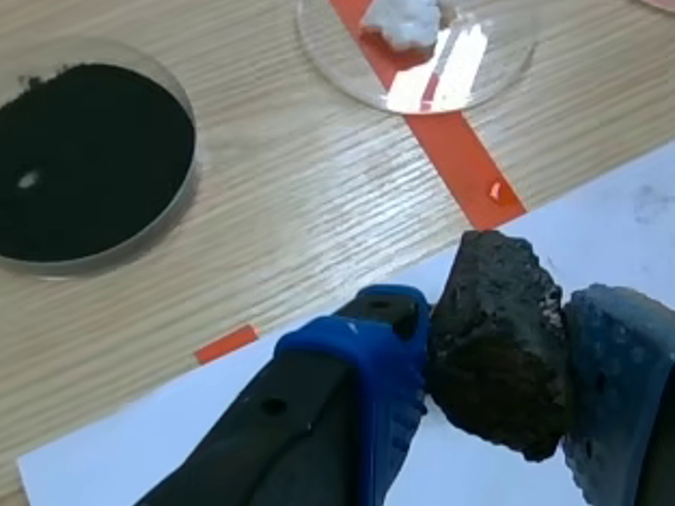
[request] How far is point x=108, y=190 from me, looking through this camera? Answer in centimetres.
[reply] 29.3 cm
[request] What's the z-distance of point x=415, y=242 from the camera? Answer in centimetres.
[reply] 28.8 cm
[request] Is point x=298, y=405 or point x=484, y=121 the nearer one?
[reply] point x=298, y=405
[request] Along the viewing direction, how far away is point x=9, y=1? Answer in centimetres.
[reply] 33.3 cm
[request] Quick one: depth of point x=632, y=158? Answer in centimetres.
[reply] 30.3 cm
